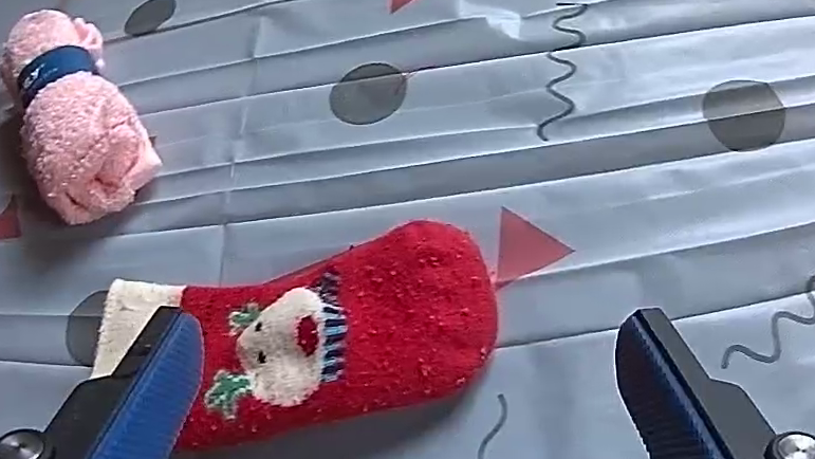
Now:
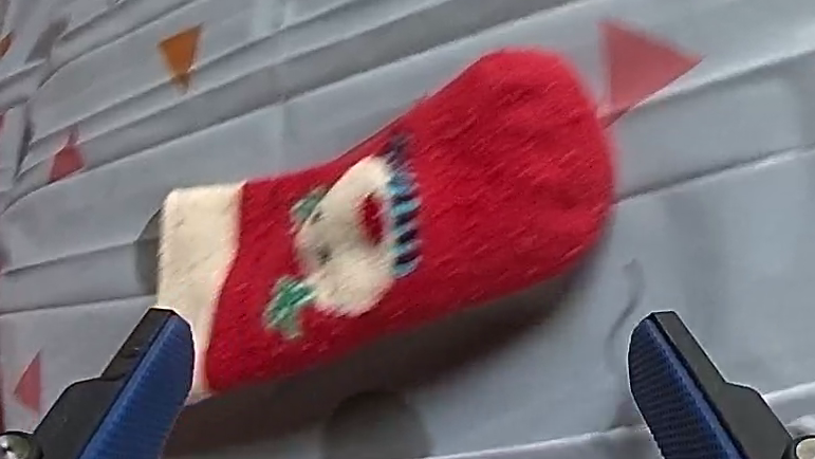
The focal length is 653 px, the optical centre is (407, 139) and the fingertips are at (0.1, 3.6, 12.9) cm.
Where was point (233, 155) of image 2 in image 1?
[174, 259]
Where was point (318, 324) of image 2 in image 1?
[252, 410]
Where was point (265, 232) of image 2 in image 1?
[207, 330]
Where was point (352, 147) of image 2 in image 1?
[287, 274]
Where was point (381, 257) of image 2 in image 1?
[310, 365]
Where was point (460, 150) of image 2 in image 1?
[383, 293]
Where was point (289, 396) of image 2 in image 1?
out of view
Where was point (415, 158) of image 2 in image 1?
[345, 293]
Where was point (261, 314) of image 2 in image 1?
[202, 396]
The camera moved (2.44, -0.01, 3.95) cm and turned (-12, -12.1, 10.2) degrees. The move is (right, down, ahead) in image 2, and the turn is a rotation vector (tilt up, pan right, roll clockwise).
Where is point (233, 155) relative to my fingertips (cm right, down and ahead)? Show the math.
In image 1: (174, 259)
Lens distortion: too large to triangulate
Depth ≈ 20.0 cm
Right of the camera ≈ -5.5 cm
Down from the camera ≈ 0.5 cm
From the fingertips = (right, down, depth) - fingertips = (-5.5, 0.5, 20.0) - (0.1, 3.6, 12.9) = (-5.6, -3.1, 7.1) cm
Between the fingers? no
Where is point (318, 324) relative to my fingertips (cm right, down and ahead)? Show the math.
In image 1: (252, 410)
Lens distortion: large, but it has little effect on this depth
Corrected for the turn = (252, 410) rotated by (12, 12.1, -10.2) degrees = (432, 266)
Disparity in x = 432 - 318 = 114 px
Pixels from centre = 432 - 407 = 25 px
Depth = (focal length · move right - pixels from centre · move ahead) / disparity = (653 · 2.44 - 25 · 3.95) / 114 = (1593.32 - 98.75) / 114 = 1494.57 / 114 = 13.1 cm
Right of the camera = (x - centre x) · depth / focal length = (318 - 407) · 13.1 / 653 = -1.8 cm
Down from the camera = (y - centre y) · depth / focal length = (324 - 139) · 13.1 / 653 = 3.7 cm
From the fingertips = (right, down, depth) - fingertips = (-1.8, 3.7, 13.1) - (0.1, 3.6, 12.9) = (-1.9, 0.1, 0.2) cm
Between the fingers? yes
